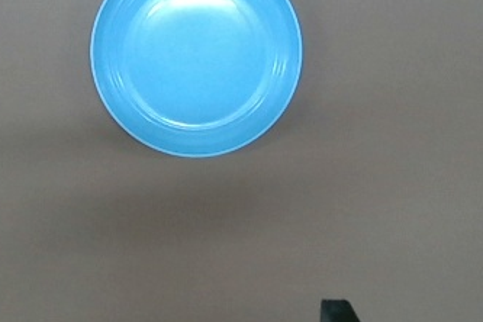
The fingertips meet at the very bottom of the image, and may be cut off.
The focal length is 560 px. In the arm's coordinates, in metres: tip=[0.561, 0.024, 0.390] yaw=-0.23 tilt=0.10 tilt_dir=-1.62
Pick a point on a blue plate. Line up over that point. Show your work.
Blue plate: at (195, 41)
Where the gripper would land: (173, 87)
Gap right in the picture ≈ 0.022 m
Gap up in the picture ≈ 0.044 m
Picture right, in the arm's axes = (cos(yaw), sin(yaw)) = (cos(-0.23), sin(-0.23)) = (0.974, -0.228)
Picture up, in the arm's axes = (-sin(yaw), cos(yaw)) = (0.228, 0.974)
Move = gap right × picture right + gap up × picture up = 0.022 × (0.974, -0.228) + 0.044 × (0.228, 0.974) = (0.031, 0.038) m
Goal = tip + move = (0.561, 0.024) + (0.031, 0.038) = (0.592, 0.062) m
Length of the move = √(0.031² + 0.038²) = 0.049 m
Lined up before the move (within 0.02 m)? 0.049 ≥ 0.02, so no
